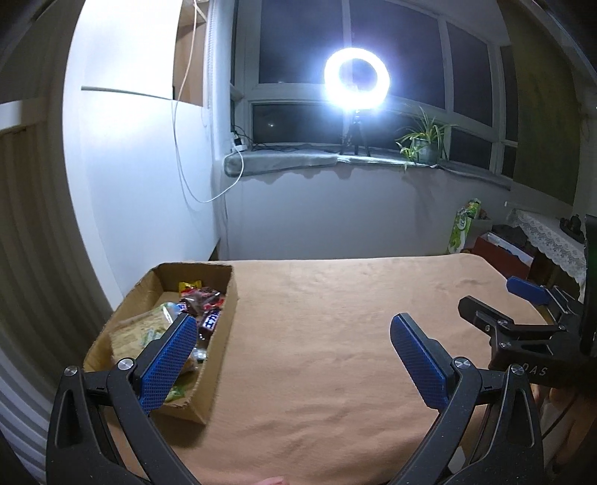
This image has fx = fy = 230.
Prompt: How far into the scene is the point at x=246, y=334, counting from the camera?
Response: 12.8 inches

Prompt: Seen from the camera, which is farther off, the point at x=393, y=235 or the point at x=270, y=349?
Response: the point at x=393, y=235

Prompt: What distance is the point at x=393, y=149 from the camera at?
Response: 58.4 inches

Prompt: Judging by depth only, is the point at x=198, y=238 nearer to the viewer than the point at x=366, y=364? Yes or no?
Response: no

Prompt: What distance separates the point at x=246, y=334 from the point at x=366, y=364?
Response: 7.1 inches

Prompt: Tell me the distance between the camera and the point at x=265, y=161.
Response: 31.5 inches

